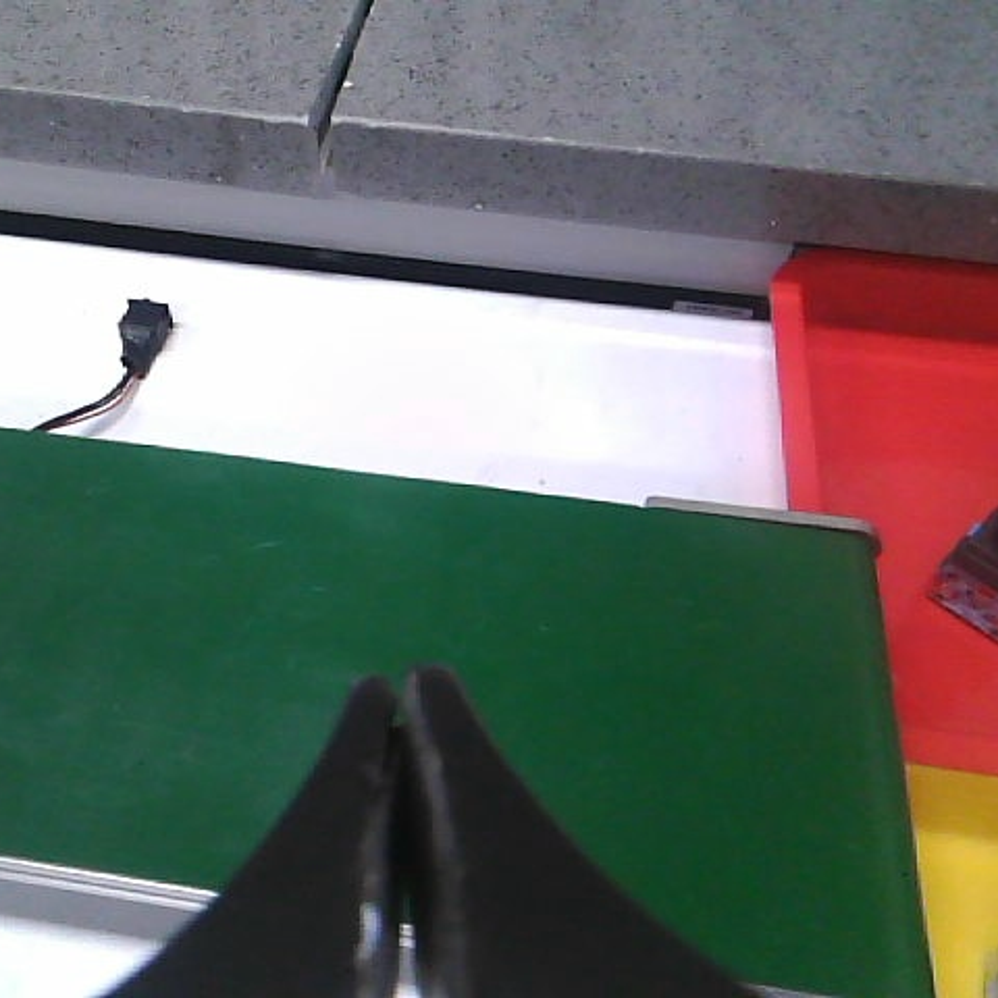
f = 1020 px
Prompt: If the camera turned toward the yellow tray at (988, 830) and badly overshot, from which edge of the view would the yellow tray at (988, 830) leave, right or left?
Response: left

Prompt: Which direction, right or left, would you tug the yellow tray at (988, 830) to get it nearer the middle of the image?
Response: left

